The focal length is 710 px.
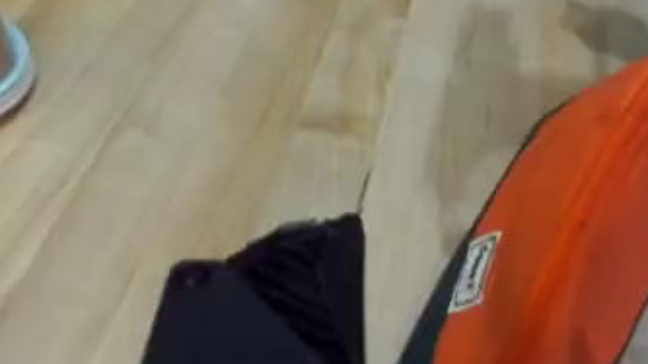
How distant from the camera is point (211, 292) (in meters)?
0.13

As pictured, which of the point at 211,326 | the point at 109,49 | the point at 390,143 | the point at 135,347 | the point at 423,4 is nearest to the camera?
the point at 211,326

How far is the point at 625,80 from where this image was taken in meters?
0.32

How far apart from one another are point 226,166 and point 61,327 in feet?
0.37

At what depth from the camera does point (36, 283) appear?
322 mm

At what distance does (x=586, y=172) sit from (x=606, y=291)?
1.83 inches

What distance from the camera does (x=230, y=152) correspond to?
38.0 centimetres

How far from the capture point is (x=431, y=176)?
38.2 cm

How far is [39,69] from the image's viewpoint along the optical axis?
1.335 ft

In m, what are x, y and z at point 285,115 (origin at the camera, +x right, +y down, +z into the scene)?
(-0.021, -0.037, 0.401)

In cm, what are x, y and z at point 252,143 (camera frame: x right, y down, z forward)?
(-3.8, -2.1, 38.6)

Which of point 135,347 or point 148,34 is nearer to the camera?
point 135,347

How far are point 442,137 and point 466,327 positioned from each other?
15.8 cm

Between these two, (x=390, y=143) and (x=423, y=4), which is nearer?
(x=390, y=143)

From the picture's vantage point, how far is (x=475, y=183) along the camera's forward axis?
381 mm

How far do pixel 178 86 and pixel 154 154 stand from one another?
0.172 ft

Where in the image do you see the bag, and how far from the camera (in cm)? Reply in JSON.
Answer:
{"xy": [576, 261], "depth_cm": 24.2}

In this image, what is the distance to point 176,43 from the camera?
431 mm
